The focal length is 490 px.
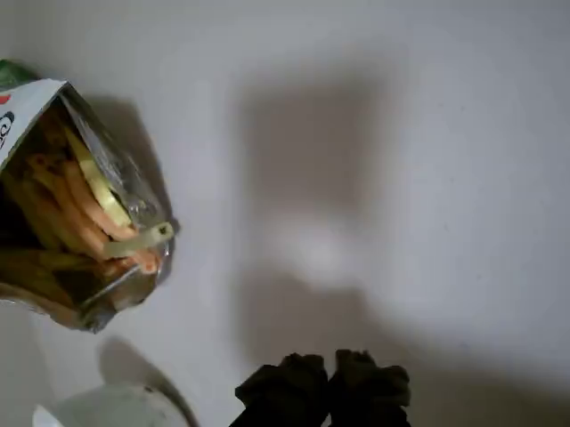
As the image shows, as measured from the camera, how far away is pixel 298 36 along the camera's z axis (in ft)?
0.45

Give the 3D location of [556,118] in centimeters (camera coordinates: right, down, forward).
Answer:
(5.7, -2.2, 10.4)

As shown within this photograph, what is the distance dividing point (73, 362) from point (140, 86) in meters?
0.27

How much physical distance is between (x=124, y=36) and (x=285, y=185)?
0.10 m

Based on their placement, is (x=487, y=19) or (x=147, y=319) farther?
(x=147, y=319)

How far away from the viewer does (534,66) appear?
0.337ft

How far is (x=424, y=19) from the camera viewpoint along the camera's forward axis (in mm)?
115

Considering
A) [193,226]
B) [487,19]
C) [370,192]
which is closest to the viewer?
[487,19]

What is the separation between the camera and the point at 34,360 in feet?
1.16

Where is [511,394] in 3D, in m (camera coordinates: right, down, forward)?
(0.060, 0.058, 0.133)

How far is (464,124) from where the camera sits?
11.8 cm

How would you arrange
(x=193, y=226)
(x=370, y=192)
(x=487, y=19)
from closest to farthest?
1. (x=487, y=19)
2. (x=370, y=192)
3. (x=193, y=226)

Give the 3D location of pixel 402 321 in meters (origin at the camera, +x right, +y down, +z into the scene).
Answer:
(0.025, 0.035, 0.148)

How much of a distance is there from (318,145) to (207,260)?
0.07 m

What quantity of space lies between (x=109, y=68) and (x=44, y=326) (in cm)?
27.8

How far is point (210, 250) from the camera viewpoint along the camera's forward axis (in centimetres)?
18.9

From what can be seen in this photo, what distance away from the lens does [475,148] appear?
11.9cm

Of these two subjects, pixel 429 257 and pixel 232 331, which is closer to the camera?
pixel 429 257

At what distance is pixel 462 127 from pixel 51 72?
0.23m

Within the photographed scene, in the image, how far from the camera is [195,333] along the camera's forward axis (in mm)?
215

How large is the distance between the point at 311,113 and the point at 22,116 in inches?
3.76

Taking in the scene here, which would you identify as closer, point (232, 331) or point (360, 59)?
point (360, 59)

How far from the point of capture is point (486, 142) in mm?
117
